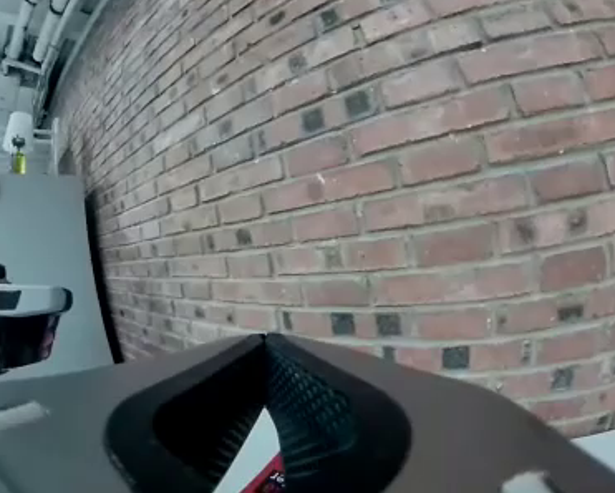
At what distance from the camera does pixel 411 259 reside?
14.57 inches

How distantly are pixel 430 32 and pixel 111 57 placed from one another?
3.909 feet

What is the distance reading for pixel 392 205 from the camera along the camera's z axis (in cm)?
36.7

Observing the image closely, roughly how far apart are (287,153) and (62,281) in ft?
3.179

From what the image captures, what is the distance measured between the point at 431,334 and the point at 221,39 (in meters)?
0.727

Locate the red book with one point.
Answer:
(259, 492)

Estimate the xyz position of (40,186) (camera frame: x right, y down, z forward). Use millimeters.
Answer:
(-980, -193, 605)

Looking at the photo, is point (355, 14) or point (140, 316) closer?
point (355, 14)

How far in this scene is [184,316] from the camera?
0.646 metres

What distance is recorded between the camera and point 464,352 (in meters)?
0.355

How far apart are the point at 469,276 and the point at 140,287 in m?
0.908

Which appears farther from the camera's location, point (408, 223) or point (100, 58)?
point (100, 58)

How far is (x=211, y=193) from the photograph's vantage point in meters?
0.522

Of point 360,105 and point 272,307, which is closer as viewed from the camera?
point 360,105

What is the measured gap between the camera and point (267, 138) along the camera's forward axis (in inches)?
17.22

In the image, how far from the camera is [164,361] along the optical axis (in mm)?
79

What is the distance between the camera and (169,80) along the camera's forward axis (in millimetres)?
534

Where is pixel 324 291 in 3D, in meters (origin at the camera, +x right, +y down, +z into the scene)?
(0.029, 0.079, 0.443)
